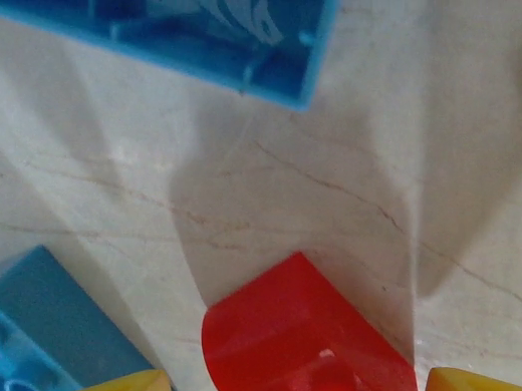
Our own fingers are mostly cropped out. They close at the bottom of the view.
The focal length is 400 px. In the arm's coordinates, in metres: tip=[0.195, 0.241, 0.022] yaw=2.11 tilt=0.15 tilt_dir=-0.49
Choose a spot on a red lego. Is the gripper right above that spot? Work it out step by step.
Red lego: at (298, 362)
Going straight down, the gripper lands at: (296, 389)
Error right in the image ~ 0.001 m
Error up in the image ~ 0.018 m
Image right, in the arm's axes = (cos(yaw), sin(yaw)) = (cos(2.11), sin(2.11)) = (-0.513, 0.858)
Image up, in the arm's axes = (-sin(yaw), cos(yaw)) = (-0.858, -0.513)
Move = error right * image right + error up * image up = 0.001 * (-0.513, 0.858) + 0.018 * (-0.858, -0.513) = (-0.016, -0.008) m
New position = tip + move = (0.195, 0.241) + (-0.016, -0.008) = (0.179, 0.233) m
Length of the move = sqrt((-0.016)**2 + (-0.008)**2) = 0.018 m
Lined up (within 0.02 m)? 0.018 < 0.02, so yes
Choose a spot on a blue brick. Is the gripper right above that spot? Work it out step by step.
Blue brick: at (46, 344)
Going straight down, the gripper lands at: (296, 389)
Error right in the image ~ -0.057 m
Error up in the image ~ 0.013 m
Image right, in the arm's axes = (cos(yaw), sin(yaw)) = (cos(2.11), sin(2.11)) = (-0.513, 0.858)
Image up, in the arm's axes = (-sin(yaw), cos(yaw)) = (-0.858, -0.513)
Move = error right * image right + error up * image up = -0.057 * (-0.513, 0.858) + 0.013 * (-0.858, -0.513) = (0.018, -0.056) m
New position = tip + move = (0.195, 0.241) + (0.018, -0.056) = (0.213, 0.185) m
Length of the move = sqrt(0.018**2 + (-0.056)**2) = 0.059 m
Lined up (within 0.02 m)? 0.059 >= 0.02, so no
